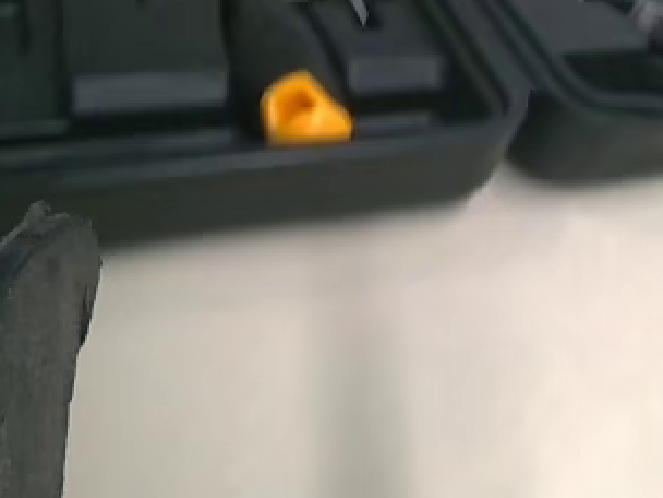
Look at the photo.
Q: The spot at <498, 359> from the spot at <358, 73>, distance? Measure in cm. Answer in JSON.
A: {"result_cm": 8.0}
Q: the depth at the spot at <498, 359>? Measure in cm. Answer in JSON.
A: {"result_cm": 20.5}
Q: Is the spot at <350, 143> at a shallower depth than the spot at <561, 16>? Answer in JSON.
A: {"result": true}
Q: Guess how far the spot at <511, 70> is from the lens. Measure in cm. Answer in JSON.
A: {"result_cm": 22.9}
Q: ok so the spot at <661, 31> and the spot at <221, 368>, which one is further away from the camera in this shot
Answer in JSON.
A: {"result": "spot at <661, 31>"}
